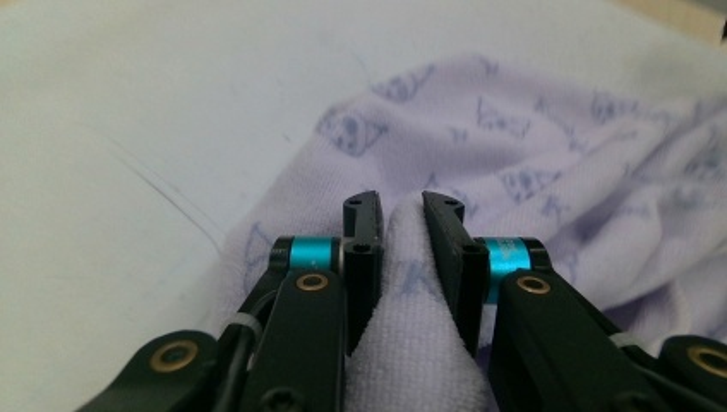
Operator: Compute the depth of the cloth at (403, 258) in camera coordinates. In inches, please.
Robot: Approx. 3.7 in.
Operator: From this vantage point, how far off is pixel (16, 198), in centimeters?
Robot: Approx. 15.9 cm.
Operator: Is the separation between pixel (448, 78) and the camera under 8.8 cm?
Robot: No.
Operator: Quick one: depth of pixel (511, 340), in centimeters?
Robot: Approx. 6.7 cm.
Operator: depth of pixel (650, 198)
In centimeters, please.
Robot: Approx. 15.7 cm.
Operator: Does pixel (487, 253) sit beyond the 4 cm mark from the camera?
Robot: Yes.
